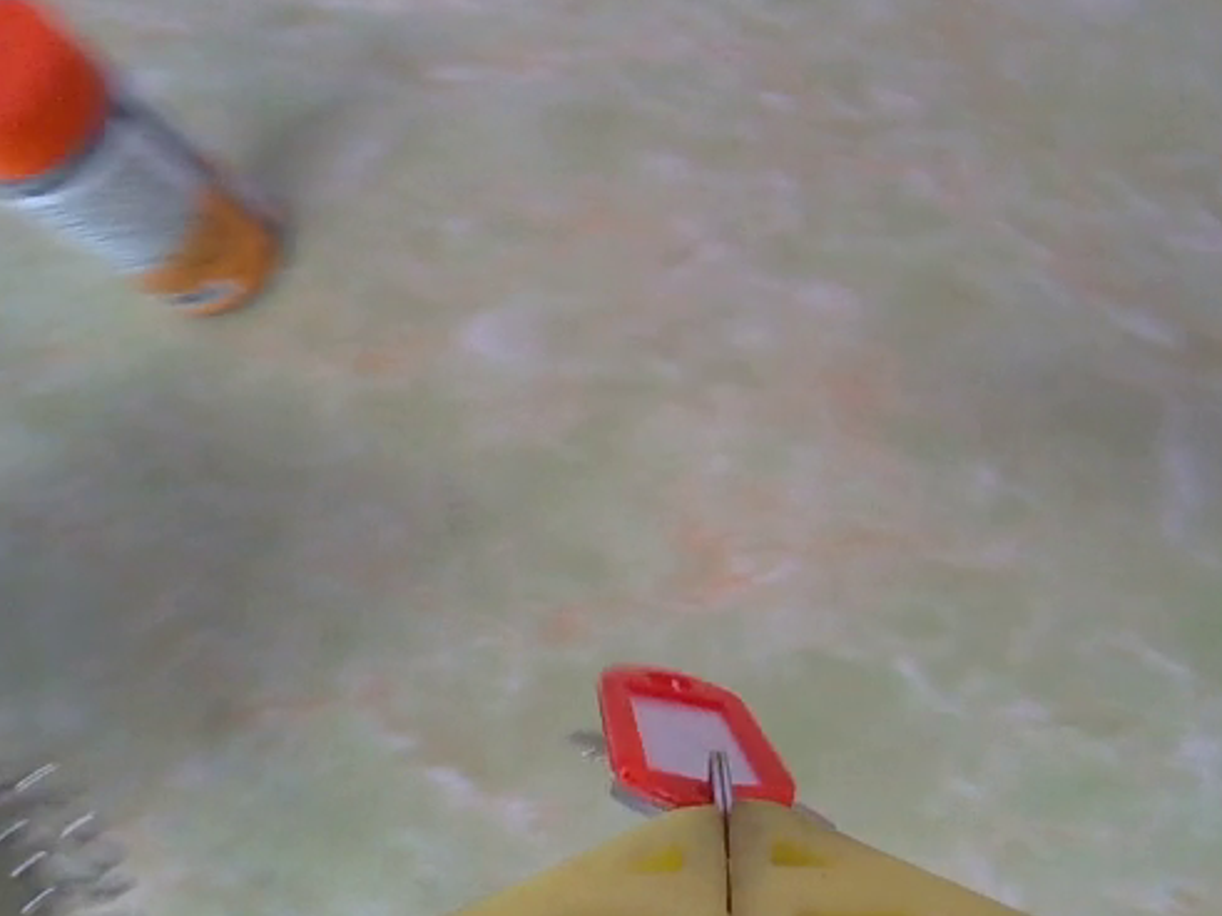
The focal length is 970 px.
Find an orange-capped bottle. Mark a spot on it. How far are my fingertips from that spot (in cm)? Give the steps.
Where the fingertips would meet: pixel (726, 854), depth ≈ 9.3 cm
Orange-capped bottle: pixel (13, 100), depth ≈ 26.5 cm
Forward = object depth - fingertip depth = 26.5 - 9.3 = 17.2 cm
Right of the fingertips ≈ -19.4 cm
Down from the fingertips ≈ -14.0 cm
Straight-line distance = sqrt(forward^2 + right^2 + down^2) = sqrt(17.2^2 + (-19.4)^2 + (-14.0)^2) = 29.5 cm
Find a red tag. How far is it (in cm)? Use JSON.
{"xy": [665, 720], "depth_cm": 13.2}
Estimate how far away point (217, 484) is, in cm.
34.4
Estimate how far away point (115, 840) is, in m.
0.312
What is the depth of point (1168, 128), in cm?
31.8
